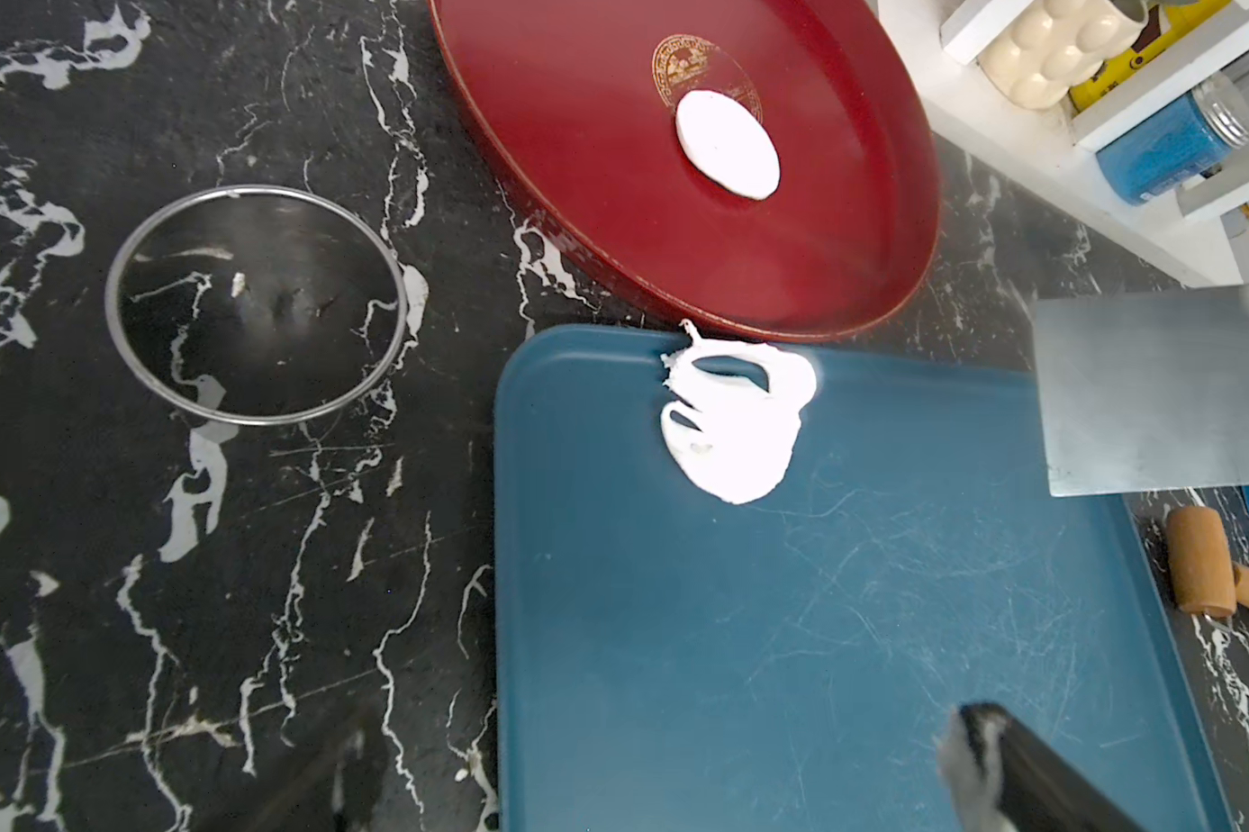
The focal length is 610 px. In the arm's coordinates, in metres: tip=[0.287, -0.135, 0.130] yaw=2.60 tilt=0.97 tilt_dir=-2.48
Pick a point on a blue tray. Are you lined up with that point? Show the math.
Blue tray: at (741, 660)
Where the gripper would land if lowered vertically: (502, 706)
Offset right in the image ≈ 0.091 m
Offset up in the image ≈ 0.012 m
Image right, in the arm's axes = (cos(yaw), sin(yaw)) = (cos(2.60), sin(2.60)) = (-0.857, 0.516)
Image up, in the arm's axes = (-sin(yaw), cos(yaw)) = (-0.516, -0.857)
Move = offset right * image right + offset up * image up = 0.091 * (-0.857, 0.516) + 0.012 * (-0.516, -0.857) = (-0.084, 0.037) m
New position = tip + move = (0.287, -0.135) + (-0.084, 0.037) = (0.203, -0.098) m
Distance to move = sqrt((-0.084)^2 + 0.037^2) = 0.092 m
Lined up (within 0.02 m)? 0.092 >= 0.02, so no
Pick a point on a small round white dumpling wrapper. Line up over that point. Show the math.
Small round white dumpling wrapper: at (723, 139)
Where the gripper would land if lowered vertically: (502, 706)
Offset right in the image ≈ 0.090 m
Offset up in the image ≈ 0.255 m
Image right, in the arm's axes = (cos(yaw), sin(yaw)) = (cos(2.60), sin(2.60)) = (-0.857, 0.516)
Image up, in the arm's axes = (-sin(yaw), cos(yaw)) = (-0.516, -0.857)
Move = offset right * image right + offset up * image up = 0.090 * (-0.857, 0.516) + 0.255 * (-0.516, -0.857) = (-0.209, -0.172) m
New position = tip + move = (0.287, -0.135) + (-0.209, -0.172) = (0.078, -0.307) m
Distance to move = sqrt((-0.209)^2 + (-0.172)^2) = 0.271 m
Lined up before the move (within 0.02 m)? 0.271 >= 0.02, so no
